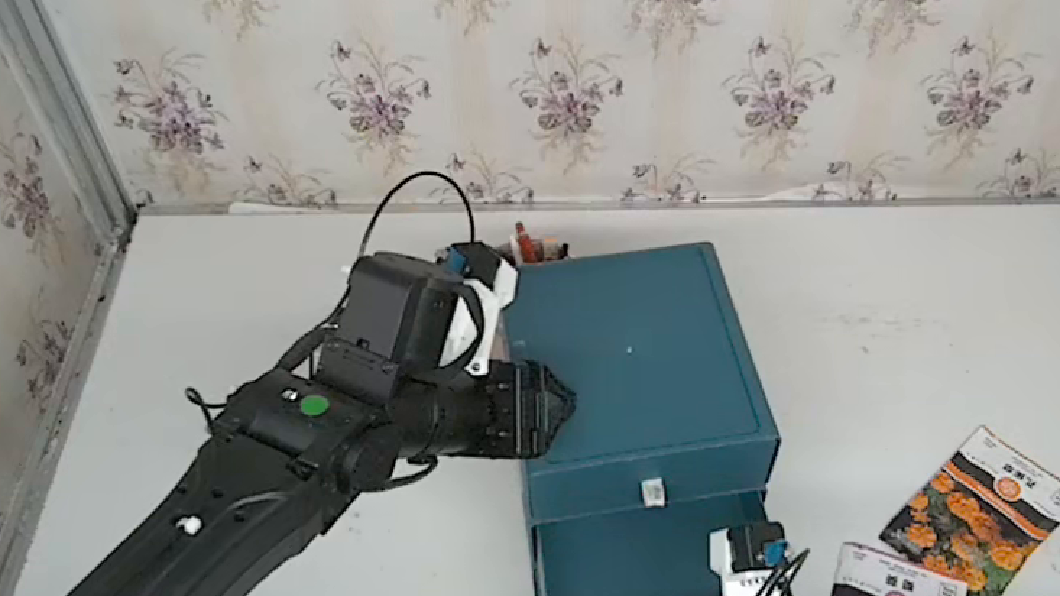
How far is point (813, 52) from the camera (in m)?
1.129
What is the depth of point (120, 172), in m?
1.210
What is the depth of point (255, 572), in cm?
52.1
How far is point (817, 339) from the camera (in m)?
1.116
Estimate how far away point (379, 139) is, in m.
1.189
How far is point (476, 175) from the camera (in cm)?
123.6
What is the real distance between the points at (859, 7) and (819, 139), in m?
0.169
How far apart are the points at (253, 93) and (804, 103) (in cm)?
60.1
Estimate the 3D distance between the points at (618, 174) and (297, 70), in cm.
37.5
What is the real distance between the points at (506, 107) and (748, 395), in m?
0.512
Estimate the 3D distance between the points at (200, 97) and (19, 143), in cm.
18.3
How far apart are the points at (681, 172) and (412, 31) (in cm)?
35.2
